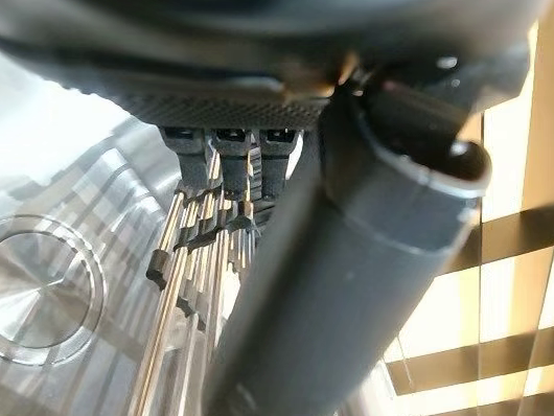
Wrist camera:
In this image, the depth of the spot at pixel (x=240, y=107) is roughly 70 mm.
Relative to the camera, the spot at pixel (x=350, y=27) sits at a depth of 46 mm.
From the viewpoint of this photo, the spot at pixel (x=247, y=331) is 67 mm away.
